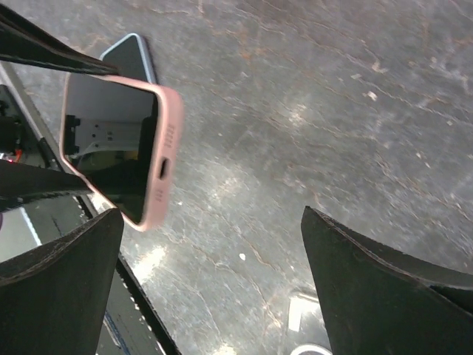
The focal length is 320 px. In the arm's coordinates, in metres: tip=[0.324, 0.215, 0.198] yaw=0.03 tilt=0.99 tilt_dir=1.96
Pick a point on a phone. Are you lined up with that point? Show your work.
Phone: pixel (122, 111)
Where the gripper would land if lowered vertically: (303, 198)
Gap right in the picture ≈ -0.054 m
Gap up in the picture ≈ 0.055 m
Picture right, in the arm's axes = (cos(yaw), sin(yaw)) = (cos(0.03), sin(0.03)) = (1.000, 0.030)
Picture up, in the arm's axes = (-sin(yaw), cos(yaw)) = (-0.030, 1.000)
Move = gap right · picture right + gap up · picture up = -0.054 · (1.000, 0.030) + 0.055 · (-0.030, 1.000) = (-0.056, 0.053) m
New position = tip + move = (0.324, 0.215) + (-0.056, 0.053) = (0.268, 0.268) m
Length of the move = √((-0.056)² + 0.053²) = 0.077 m
Lined up (within 0.02 m)? 0.077 ≥ 0.02, so no
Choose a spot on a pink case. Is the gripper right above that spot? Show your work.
Pink case: pixel (170, 101)
Where the gripper would land if lowered vertically: (303, 198)
Gap right in the picture ≈ -0.014 m
Gap up in the picture ≈ 0.052 m
Picture right, in the arm's axes = (cos(yaw), sin(yaw)) = (cos(0.03), sin(0.03)) = (1.000, 0.030)
Picture up, in the arm's axes = (-sin(yaw), cos(yaw)) = (-0.030, 1.000)
Move = gap right · picture right + gap up · picture up = -0.014 · (1.000, 0.030) + 0.052 · (-0.030, 1.000) = (-0.016, 0.052) m
New position = tip + move = (0.324, 0.215) + (-0.016, 0.052) = (0.308, 0.267) m
Length of the move = √((-0.016)² + 0.052²) = 0.054 m
Lined up (within 0.02 m)? 0.054 ≥ 0.02, so no
